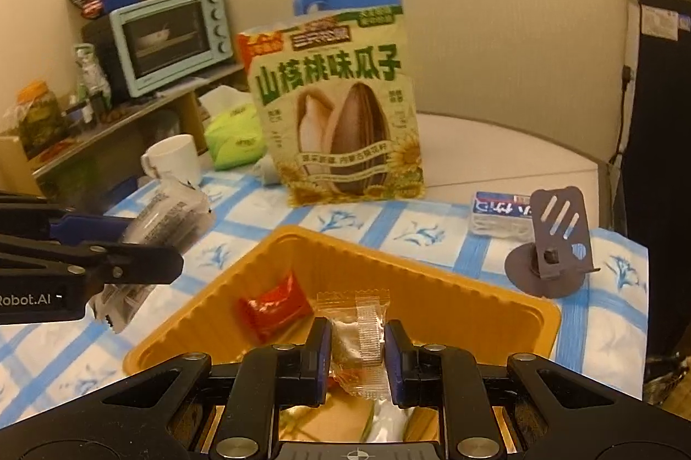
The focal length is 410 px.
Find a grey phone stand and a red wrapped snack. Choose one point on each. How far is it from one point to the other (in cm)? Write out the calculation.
Grey phone stand: pixel (550, 251), depth ≈ 35.5 cm
Red wrapped snack: pixel (276, 306), depth ≈ 35.2 cm
Difference across the image ≈ 25.5 cm
Depth difference = 35.5 - 35.2 = 0.3 cm
Straight-line distance = sqrt(difference across the image^2 + depth difference^2) = sqrt(25.5^2 + 0.3^2) = 25.5 cm
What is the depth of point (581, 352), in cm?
30.7
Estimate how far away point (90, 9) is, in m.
0.991
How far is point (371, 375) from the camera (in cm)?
13.1
